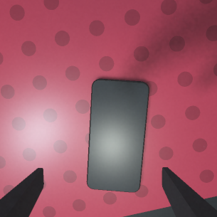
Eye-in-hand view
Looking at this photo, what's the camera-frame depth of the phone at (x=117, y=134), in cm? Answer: Roughly 27.8 centimeters.
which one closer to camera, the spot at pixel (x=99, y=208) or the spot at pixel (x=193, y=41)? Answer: The spot at pixel (x=193, y=41).
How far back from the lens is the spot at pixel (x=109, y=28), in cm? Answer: Roughly 26.0 centimeters.
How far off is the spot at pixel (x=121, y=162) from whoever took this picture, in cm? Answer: Roughly 28.5 centimeters.
